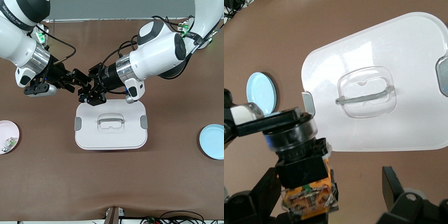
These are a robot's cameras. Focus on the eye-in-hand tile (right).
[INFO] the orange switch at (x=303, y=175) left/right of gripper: left
